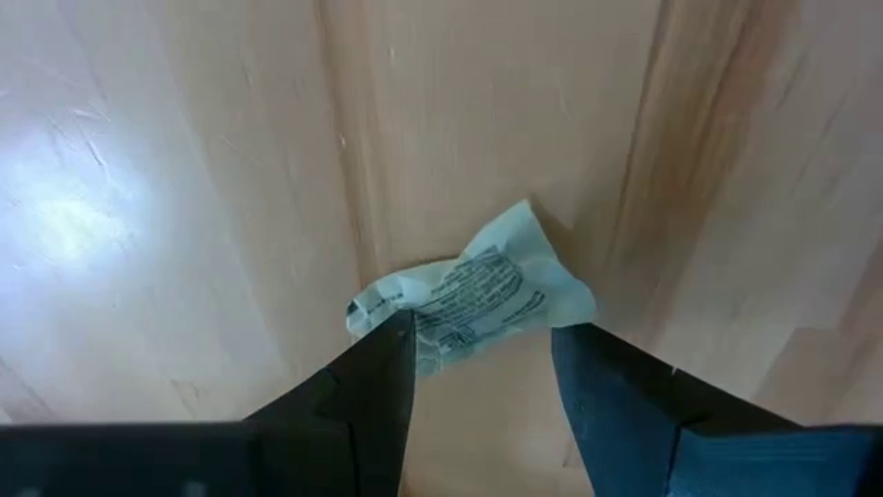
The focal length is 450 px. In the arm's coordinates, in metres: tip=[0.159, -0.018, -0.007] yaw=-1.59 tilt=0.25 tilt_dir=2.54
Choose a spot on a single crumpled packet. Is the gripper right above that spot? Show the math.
Single crumpled packet: at (469, 293)
Where the gripper would land: (486, 330)
Gap right in the image ~ -0.004 m
Gap up in the image ~ 0.013 m
Image right, in the arm's axes = (cos(yaw), sin(yaw)) = (cos(-1.59), sin(-1.59)) = (-0.019, -1.000)
Image up, in the arm's axes = (-sin(yaw), cos(yaw)) = (1.000, -0.019)
Move = gap right * image right + gap up * image up = -0.004 * (-0.019, -1.000) + 0.013 * (1.000, -0.019) = (0.013, 0.004) m
New position = tip + move = (0.159, -0.018) + (0.013, 0.004) = (0.172, -0.014) m
Distance to move = sqrt(0.013**2 + 0.004**2) = 0.014 m
Lined up (within 0.02 m)? 0.014 < 0.02, so yes
